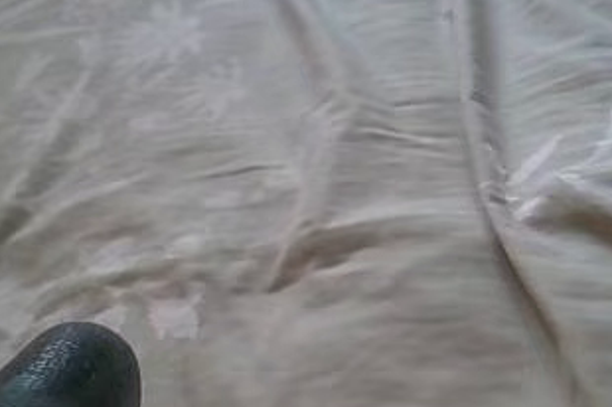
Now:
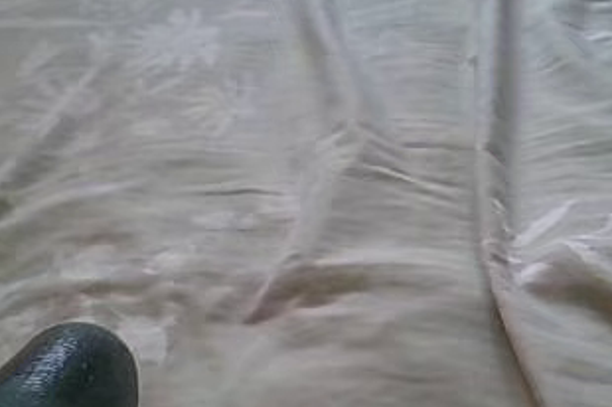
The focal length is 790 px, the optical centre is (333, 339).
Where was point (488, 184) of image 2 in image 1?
[478, 131]
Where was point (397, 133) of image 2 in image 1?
[385, 94]
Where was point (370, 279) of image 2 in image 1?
[378, 235]
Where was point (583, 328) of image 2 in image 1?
[583, 252]
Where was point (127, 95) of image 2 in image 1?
[122, 94]
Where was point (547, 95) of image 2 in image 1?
[524, 38]
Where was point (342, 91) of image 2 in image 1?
[327, 62]
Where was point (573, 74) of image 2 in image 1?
[546, 14]
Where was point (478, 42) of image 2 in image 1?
out of view
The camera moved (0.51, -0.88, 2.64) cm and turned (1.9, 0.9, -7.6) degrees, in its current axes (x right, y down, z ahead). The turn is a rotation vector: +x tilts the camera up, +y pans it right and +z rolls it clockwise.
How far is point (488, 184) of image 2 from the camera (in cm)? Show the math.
In image 1: (478, 131)
Lens distortion: small
Without the rotation = (478, 131) rotated by (-1.9, -0.9, 7.6) degrees = (488, 179)
Parallax in y = 179 - 184 = -5 px, too small to triangulate
Depth by eye ≈ 43.8 cm
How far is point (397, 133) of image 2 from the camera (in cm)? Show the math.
In image 1: (385, 94)
Lens distortion: small
Without the rotation = (385, 94) rotated by (-1.9, -0.9, 7.6) degrees = (402, 131)
Parallax in x = 402 - 397 = 5 px, too small to triangulate
Depth by eye ≈ 48.5 cm
